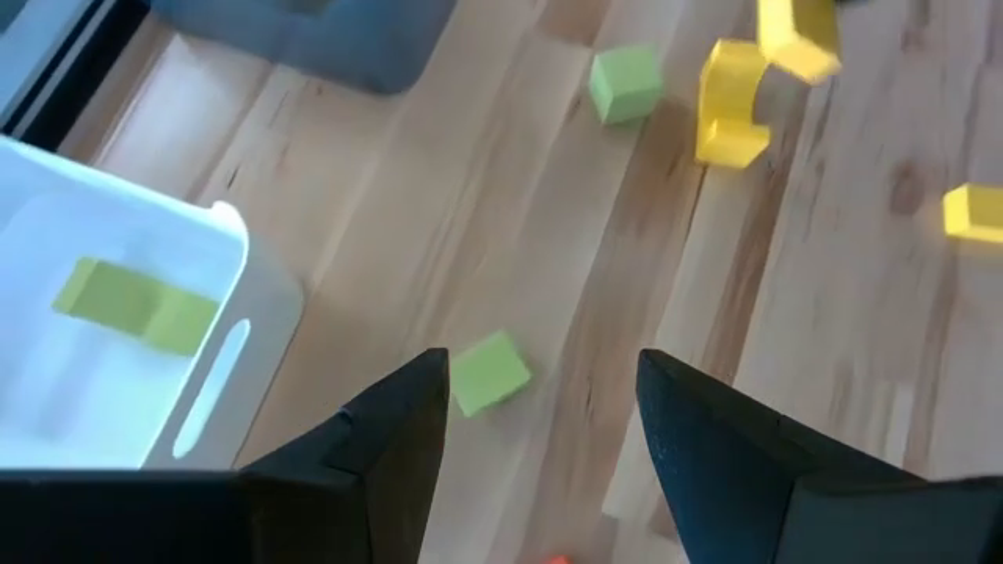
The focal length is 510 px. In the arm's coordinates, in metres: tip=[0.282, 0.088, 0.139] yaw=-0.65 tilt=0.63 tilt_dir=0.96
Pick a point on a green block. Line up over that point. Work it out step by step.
Green block: pixel (489, 372)
Going straight down, the gripper lands at: (534, 410)
Error right in the picture ≈ -0.022 m
Error up in the picture ≈ 0.017 m
Picture right, in the arm's axes = (cos(yaw), sin(yaw)) = (cos(-0.65), sin(-0.65)) = (0.796, -0.605)
Picture up, in the arm's axes = (-sin(yaw), cos(yaw)) = (0.605, 0.796)
Move = error right × picture right + error up × picture up = -0.022 × (0.796, -0.605) + 0.017 × (0.605, 0.796) = (-0.007, 0.027) m
New position = tip + move = (0.282, 0.088) + (-0.007, 0.027) = (0.275, 0.115) m
Length of the move = √((-0.007)² + 0.027²) = 0.028 m
Lined up to begin with (within 0.02 m)? 0.028 ≥ 0.02, so no
